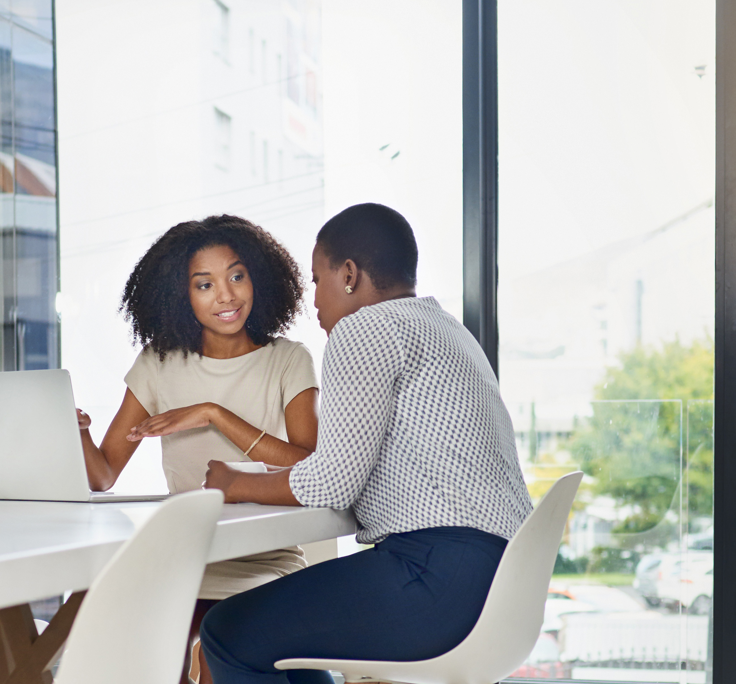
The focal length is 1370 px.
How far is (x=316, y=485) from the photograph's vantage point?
234 cm

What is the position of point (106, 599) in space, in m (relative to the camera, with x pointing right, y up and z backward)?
(-0.28, -0.28, -1.45)

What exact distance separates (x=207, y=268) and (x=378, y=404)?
38.1 inches

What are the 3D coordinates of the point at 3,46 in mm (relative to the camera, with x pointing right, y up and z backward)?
(-1088, 882, -4121)

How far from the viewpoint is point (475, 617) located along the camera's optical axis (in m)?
2.30

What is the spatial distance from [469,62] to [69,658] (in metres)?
2.72

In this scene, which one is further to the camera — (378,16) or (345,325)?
(378,16)

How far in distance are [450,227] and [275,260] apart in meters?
0.73

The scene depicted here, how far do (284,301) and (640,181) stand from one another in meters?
1.13

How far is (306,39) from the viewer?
13.0 ft

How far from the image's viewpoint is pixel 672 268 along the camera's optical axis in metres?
3.78

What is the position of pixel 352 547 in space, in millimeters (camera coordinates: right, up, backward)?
(-45, -600, -3983)

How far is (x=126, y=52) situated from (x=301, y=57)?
52 centimetres

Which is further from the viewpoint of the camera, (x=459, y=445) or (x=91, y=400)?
(x=91, y=400)

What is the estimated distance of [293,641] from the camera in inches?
90.4

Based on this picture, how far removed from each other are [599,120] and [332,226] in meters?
1.47

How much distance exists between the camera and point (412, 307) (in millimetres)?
2451

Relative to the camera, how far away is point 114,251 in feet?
13.2

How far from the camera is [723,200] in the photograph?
12.3ft

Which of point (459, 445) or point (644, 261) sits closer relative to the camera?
point (459, 445)

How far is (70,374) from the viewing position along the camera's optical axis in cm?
290
